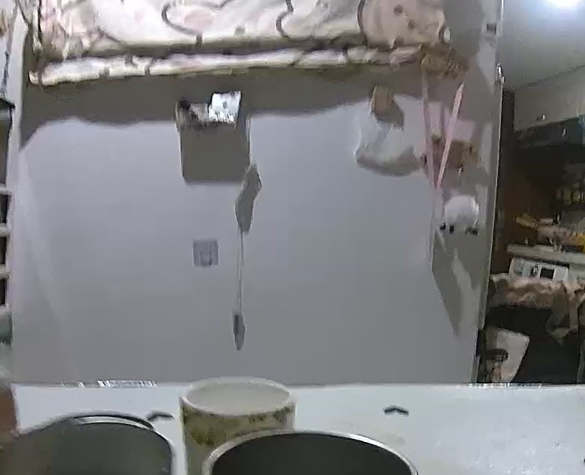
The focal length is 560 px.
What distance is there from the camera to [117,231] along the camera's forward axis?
1210 mm

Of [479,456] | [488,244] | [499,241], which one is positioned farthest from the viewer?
[499,241]

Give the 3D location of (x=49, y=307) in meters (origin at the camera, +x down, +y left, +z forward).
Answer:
(0.131, 0.559, 1.197)

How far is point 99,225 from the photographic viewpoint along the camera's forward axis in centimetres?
120.8

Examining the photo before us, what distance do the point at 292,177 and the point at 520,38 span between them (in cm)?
189.1

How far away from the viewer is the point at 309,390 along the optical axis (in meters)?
0.63

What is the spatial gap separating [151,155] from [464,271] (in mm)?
762

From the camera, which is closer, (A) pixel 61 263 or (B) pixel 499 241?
(A) pixel 61 263

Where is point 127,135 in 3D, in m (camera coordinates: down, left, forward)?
(-0.241, 0.366, 1.205)

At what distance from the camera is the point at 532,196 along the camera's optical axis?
343.8 cm

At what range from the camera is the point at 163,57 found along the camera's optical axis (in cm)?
117.1

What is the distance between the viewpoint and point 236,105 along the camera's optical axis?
47.13 inches

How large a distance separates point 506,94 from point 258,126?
281.9 cm

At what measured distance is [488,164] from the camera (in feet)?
4.17

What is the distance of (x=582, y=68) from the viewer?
2645 millimetres

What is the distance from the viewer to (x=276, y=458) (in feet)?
0.74

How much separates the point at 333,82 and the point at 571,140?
212.6cm

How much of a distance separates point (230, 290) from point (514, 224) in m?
2.68

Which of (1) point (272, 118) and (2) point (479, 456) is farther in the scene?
(1) point (272, 118)

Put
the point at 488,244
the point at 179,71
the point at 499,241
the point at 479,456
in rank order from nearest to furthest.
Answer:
1. the point at 479,456
2. the point at 179,71
3. the point at 488,244
4. the point at 499,241

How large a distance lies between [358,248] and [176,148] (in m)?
0.46

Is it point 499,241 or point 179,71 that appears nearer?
point 179,71

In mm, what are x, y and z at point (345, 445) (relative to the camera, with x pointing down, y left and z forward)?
(88, -22, 225)
